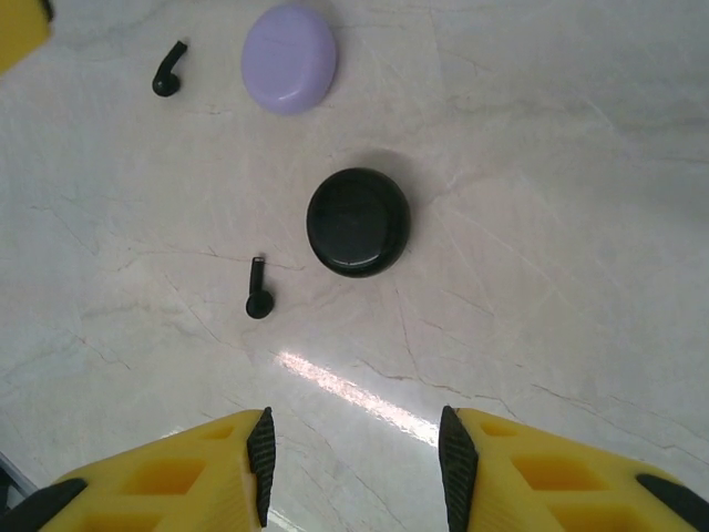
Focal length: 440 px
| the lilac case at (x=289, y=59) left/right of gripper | left |
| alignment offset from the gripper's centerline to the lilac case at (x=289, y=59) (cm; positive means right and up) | [-3, 7] |
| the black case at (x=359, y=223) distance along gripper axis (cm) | 11 |
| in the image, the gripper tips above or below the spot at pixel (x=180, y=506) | above |
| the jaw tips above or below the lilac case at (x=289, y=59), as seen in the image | below |
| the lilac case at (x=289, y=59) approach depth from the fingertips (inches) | 6 |
